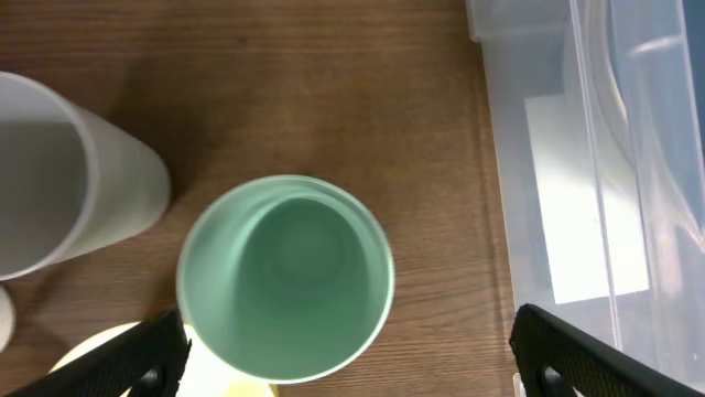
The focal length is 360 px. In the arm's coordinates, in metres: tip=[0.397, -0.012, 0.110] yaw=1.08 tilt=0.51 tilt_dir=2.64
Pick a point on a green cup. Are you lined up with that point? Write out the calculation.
Green cup: at (284, 280)
Where the gripper would land: (350, 268)
Error right in the picture: about -0.039 m
Error up in the picture: about -0.010 m
Picture right, in the arm's axes = (cos(yaw), sin(yaw)) = (cos(1.08), sin(1.08)) = (0.471, 0.882)
Picture up, in the arm's axes = (-sin(yaw), cos(yaw)) = (-0.882, 0.471)
Move = error right * picture right + error up * picture up = -0.039 * (0.471, 0.882) + (-0.010) * (-0.882, 0.471) = (-0.010, -0.039) m
Target = tip + move = (0.397, -0.012) + (-0.010, -0.039) = (0.387, -0.051) m
Length of the move = sqrt((-0.010)^2 + (-0.039)^2) = 0.040 m
Lined up (within 0.02 m)? 0.040 >= 0.02, so no
